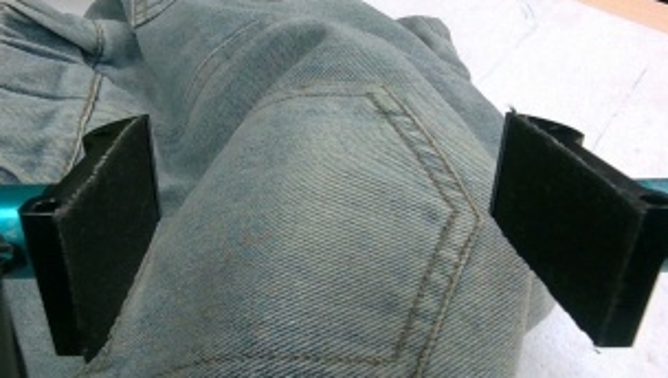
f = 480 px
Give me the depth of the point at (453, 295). 12.2 centimeters
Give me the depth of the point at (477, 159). 14.5 centimeters
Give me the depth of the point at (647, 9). 37.7 centimeters
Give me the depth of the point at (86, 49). 21.3 centimeters
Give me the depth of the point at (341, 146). 13.9 centimeters
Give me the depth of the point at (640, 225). 7.5 centimeters
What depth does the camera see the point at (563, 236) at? 9.2 centimeters
